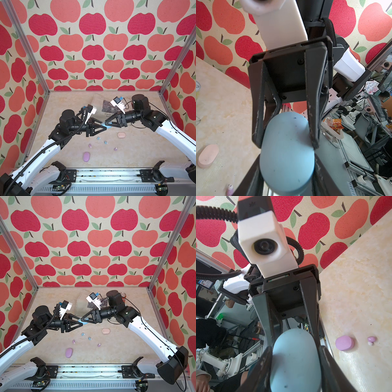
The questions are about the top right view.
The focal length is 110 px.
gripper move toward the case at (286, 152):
left by 0.1 centimeters; up by 2.3 centimeters; back by 1.2 centimeters
